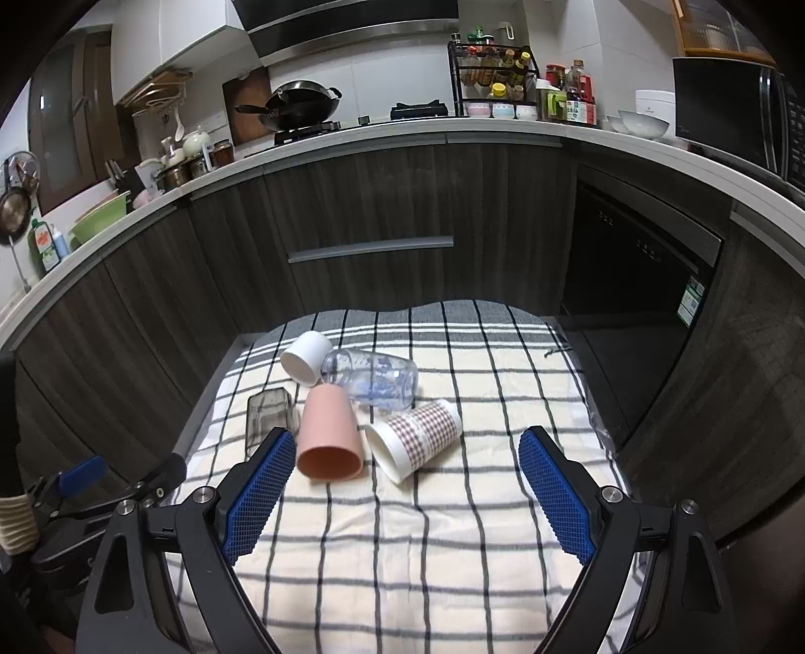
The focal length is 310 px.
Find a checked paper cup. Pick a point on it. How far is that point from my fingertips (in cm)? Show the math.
Where the fingertips would meet: pixel (410, 431), depth ≈ 12.9 cm
Checked paper cup: pixel (415, 438), depth ≈ 30.6 cm
Ahead = object depth − fingertip depth = 30.6 − 12.9 = 17.7 cm
Right of the fingertips ≈ 0.7 cm
Down from the fingertips ≈ 5.7 cm
Distance = √(ahead² + right² + down²) = √(17.7² + 0.7² + 5.7²) = 18.6 cm
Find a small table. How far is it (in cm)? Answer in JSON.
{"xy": [503, 352], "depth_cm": 46.4}
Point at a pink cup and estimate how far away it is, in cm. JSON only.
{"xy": [330, 435], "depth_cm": 30.4}
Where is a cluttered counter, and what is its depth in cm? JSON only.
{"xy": [403, 131], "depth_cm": 72.7}
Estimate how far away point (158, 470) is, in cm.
11.5
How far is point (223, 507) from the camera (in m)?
0.067
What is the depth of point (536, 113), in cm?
85.1
